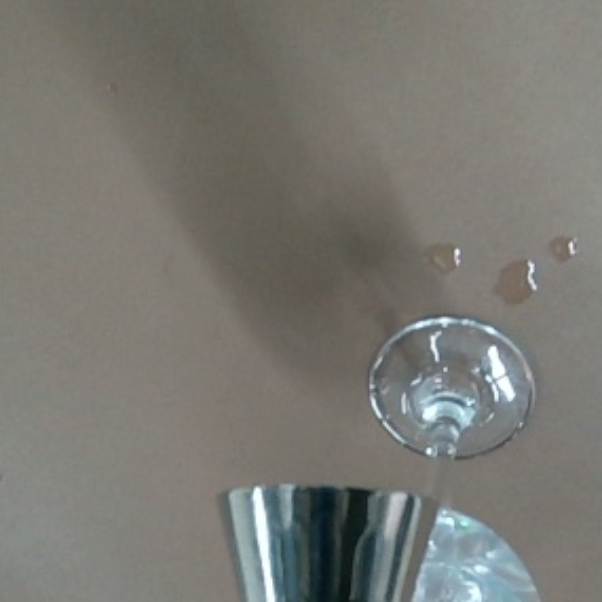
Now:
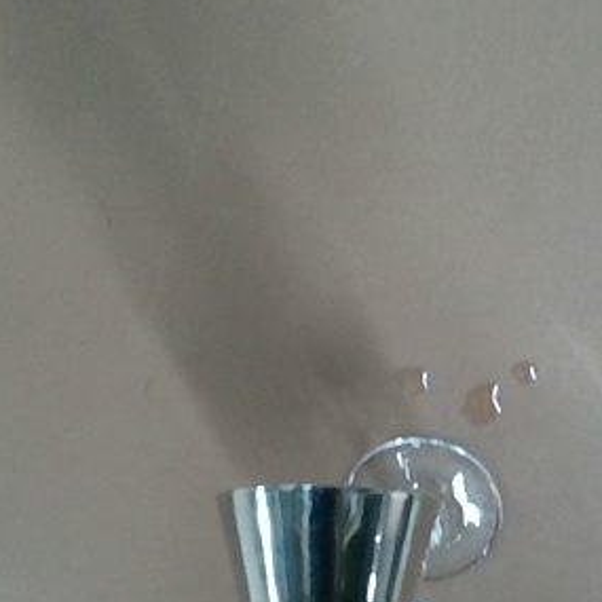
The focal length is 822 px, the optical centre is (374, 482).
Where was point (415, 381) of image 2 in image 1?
[446, 258]
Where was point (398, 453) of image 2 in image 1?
[428, 333]
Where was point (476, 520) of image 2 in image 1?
[509, 399]
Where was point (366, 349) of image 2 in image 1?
[393, 225]
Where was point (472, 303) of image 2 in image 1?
[507, 173]
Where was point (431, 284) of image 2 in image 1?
[464, 153]
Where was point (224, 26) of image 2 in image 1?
out of view
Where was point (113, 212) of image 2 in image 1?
[116, 77]
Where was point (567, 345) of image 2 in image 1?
out of view
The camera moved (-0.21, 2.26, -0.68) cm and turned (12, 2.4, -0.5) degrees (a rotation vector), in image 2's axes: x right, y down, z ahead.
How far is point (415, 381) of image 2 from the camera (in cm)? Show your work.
In image 1: (446, 258)
Lens distortion: small
Without the rotation = (446, 258) rotated by (-12, -2.4, 0.5) degrees = (411, 436)
Parallax in y = 436 - 381 = 55 px
Pixels from centre = 436 - 482 = -46 px
Depth = (focal length · move down - pixels from centre · move ahead) / parallax = (822 · 2.26 - (-46) · (-0.68)) / 55 = (1857.72 - 31.28) / 55 = 1826.44 / 55 = 33.2 cm
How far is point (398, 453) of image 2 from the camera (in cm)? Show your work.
In image 1: (428, 333)
Lens distortion: small
Without the rotation = (428, 333) rotated by (-12, -2.4, 0.5) degrees = (393, 507)
Parallax in y = 507 - 453 = 54 px
Pixels from centre = 507 - 482 = 25 px
Depth = (focal length · move down - pixels from centre · move ahead) / parallax = (822 · 2.26 - 25 · (-0.68)) / 54 = (1857.72 - (-17)) / 54 = 1874.72 / 54 = 34.7 cm
